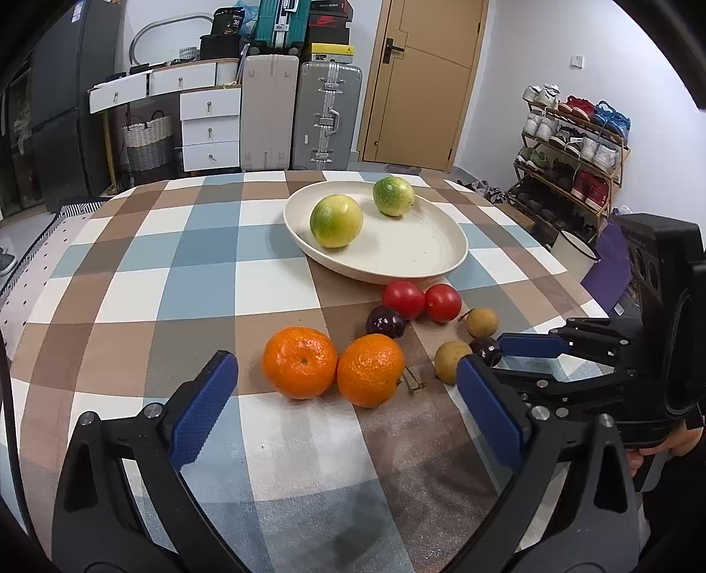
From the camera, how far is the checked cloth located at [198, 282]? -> The camera is 9.4 inches from the checked cloth located at [198, 282].
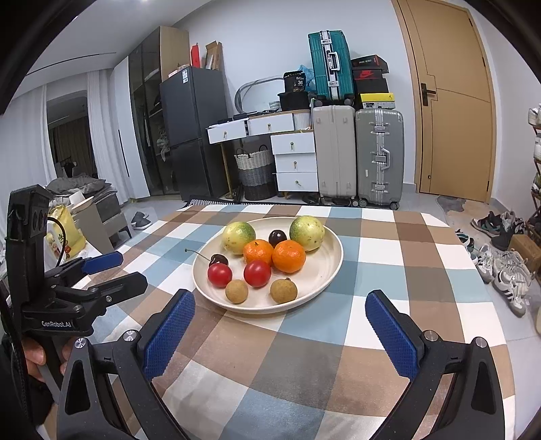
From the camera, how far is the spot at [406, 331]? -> The camera is 2.6 inches from the spot at [406, 331].
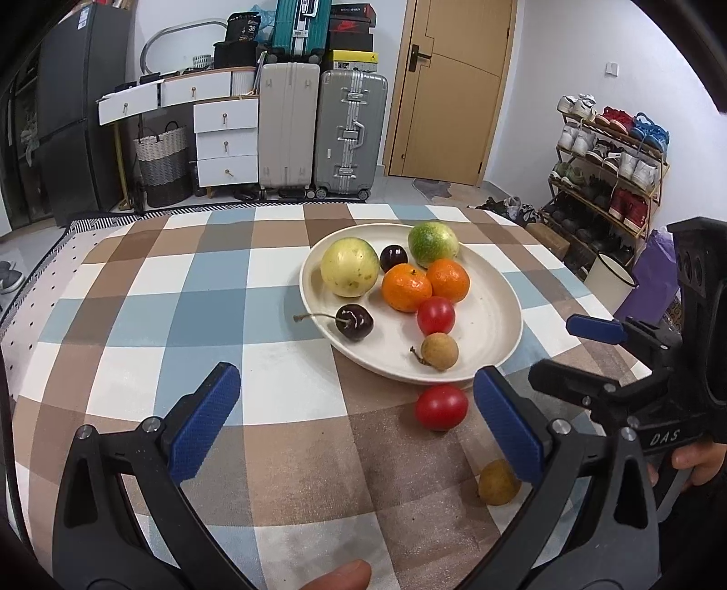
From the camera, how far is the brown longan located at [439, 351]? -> The camera is 8.3 inches from the brown longan located at [439, 351].
